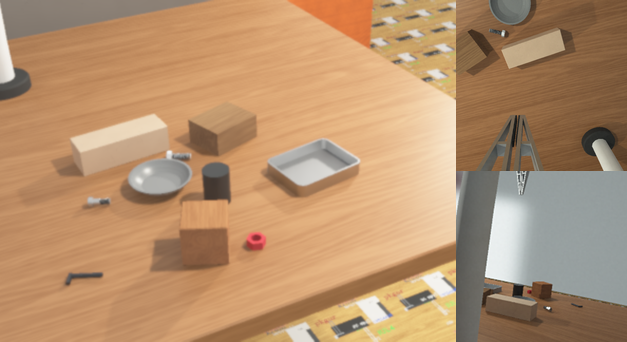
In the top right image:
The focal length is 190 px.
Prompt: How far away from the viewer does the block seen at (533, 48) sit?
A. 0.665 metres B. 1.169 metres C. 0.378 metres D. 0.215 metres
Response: C

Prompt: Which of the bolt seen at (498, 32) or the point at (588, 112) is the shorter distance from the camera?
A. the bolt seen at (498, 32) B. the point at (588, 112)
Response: A

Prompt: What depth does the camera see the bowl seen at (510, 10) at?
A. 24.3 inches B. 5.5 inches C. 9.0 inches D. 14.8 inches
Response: D

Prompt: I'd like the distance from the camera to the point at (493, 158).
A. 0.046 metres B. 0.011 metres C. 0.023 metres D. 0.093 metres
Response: D

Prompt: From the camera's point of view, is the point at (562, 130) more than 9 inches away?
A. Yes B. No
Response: A

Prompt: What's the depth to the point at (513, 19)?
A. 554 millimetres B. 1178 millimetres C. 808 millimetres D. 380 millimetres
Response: D

